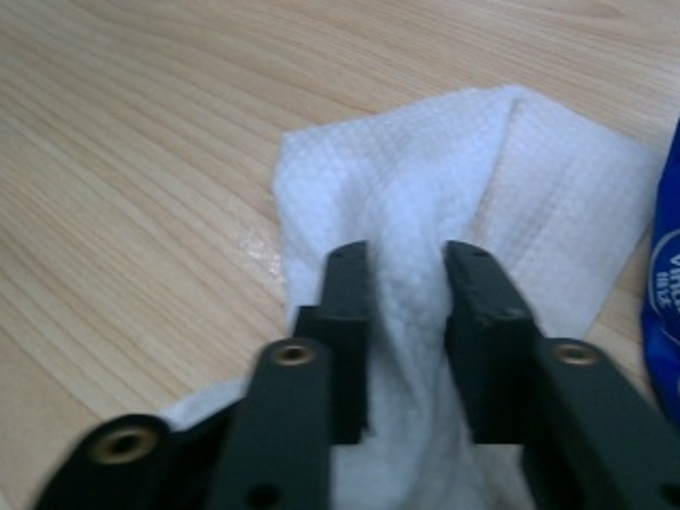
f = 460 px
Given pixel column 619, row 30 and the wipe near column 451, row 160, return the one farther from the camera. pixel column 619, row 30
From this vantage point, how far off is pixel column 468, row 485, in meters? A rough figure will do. around 0.08 m
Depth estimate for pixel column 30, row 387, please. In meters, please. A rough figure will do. around 0.11 m
